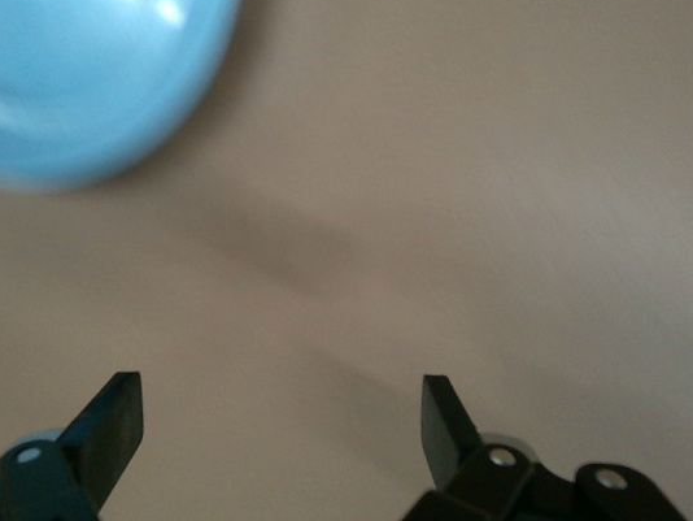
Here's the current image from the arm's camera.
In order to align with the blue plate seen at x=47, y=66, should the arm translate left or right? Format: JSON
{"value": "left"}

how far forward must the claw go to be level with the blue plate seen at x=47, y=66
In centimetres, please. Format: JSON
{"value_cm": 8.0}

